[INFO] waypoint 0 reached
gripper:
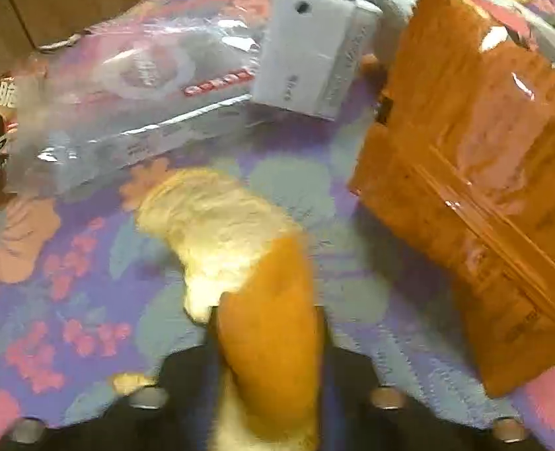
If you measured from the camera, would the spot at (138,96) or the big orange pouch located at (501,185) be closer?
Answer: The big orange pouch located at (501,185)
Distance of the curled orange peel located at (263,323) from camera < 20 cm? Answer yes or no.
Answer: Yes
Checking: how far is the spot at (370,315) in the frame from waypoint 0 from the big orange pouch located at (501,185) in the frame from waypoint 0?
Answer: 6.1 cm
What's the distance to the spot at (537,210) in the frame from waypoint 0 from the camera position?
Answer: 8.6 cm
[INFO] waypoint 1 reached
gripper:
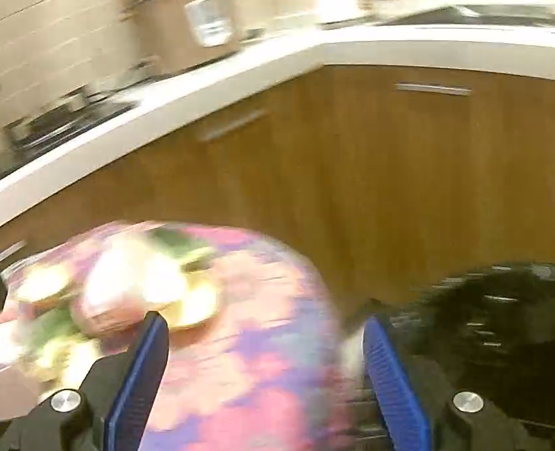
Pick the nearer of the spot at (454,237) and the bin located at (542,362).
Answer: The bin located at (542,362)
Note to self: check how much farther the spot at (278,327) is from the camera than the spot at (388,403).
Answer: 20.6 cm
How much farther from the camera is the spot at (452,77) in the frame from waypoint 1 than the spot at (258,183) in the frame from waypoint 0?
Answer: 42.0 cm
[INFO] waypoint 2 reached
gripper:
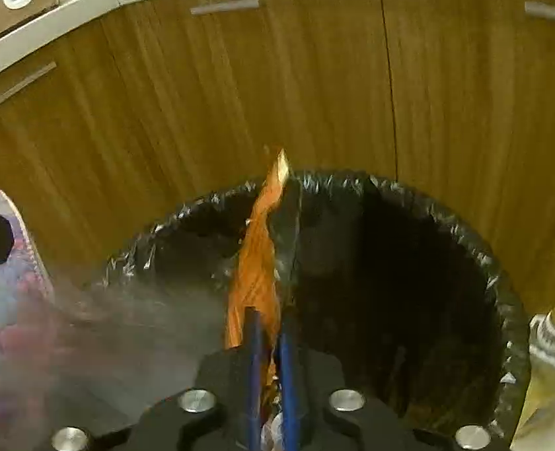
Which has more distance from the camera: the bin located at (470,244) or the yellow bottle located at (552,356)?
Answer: The yellow bottle
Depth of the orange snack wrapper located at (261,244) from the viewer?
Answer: 13.2 cm
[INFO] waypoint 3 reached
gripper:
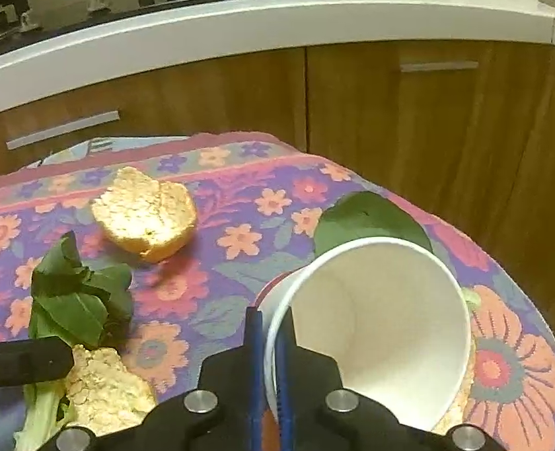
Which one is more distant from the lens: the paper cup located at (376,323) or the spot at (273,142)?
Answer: The spot at (273,142)
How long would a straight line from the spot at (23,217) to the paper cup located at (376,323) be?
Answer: 31.3 cm
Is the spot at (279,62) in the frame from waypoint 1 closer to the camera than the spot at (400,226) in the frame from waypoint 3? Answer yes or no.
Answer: No
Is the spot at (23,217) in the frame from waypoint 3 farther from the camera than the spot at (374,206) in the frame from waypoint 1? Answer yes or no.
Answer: No
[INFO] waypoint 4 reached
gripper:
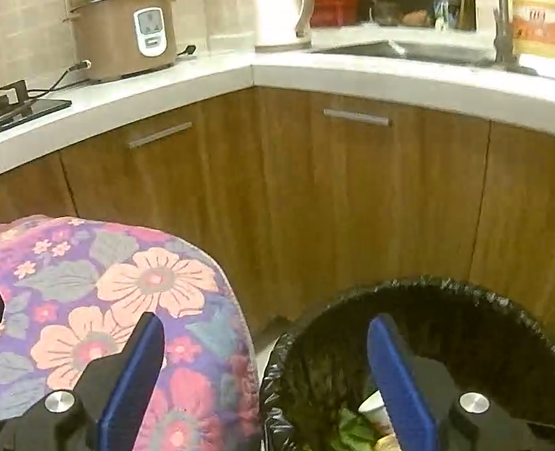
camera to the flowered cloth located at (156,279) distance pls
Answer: 35.2 cm
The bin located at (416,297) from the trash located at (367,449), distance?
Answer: 18.0 cm
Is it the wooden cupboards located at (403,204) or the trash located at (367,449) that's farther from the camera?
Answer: The wooden cupboards
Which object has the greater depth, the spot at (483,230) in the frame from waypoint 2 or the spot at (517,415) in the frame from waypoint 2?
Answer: The spot at (483,230) in the frame from waypoint 2
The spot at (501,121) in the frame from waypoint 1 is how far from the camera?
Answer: 56.2 cm
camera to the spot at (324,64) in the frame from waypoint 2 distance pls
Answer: 54.0 cm
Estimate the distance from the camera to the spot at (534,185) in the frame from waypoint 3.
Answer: 66.6 cm
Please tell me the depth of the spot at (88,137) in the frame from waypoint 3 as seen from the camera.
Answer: 42.4 cm
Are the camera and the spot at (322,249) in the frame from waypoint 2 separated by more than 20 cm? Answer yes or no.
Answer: Yes
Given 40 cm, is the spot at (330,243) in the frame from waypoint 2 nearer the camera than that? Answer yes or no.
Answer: Yes
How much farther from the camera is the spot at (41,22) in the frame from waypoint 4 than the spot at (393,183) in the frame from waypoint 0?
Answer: 80.7 cm
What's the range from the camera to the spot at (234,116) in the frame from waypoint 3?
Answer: 47.6 cm
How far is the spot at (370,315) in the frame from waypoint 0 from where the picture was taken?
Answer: 13.0 cm
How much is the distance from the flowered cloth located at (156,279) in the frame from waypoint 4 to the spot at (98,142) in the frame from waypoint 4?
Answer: 41.0 cm
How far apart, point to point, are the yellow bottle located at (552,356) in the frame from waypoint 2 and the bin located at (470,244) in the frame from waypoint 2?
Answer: 43.4 cm
